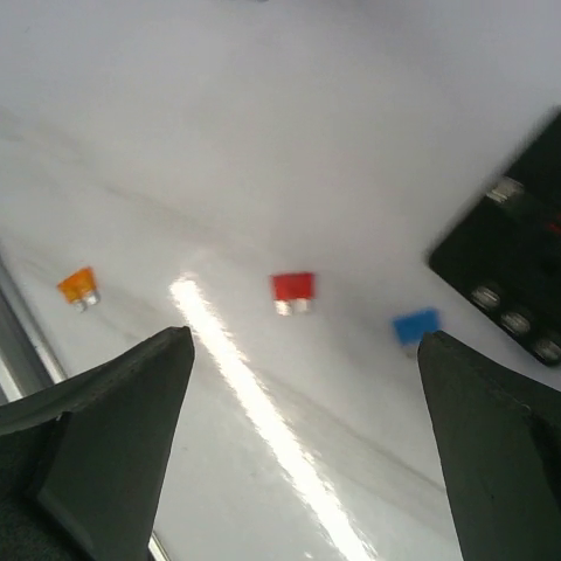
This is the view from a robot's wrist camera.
Prompt: Give me the range from the camera to the red fuse near (293, 289). [inches]
Response: Roughly 8.3 in

Prompt: From the wrist camera, does the tiny orange fuse near (78, 286) show up left or right of the gripper?
Response: Left

Prompt: If I'm looking through this camera, how far away is the tiny orange fuse near (78, 286)? [inches]
Response: Roughly 9.4 in

Prompt: pointing line of jaws within 0.7 in of the red fuse near (293, 289)
Write 1 for yes and 0 for no.
Response: 0

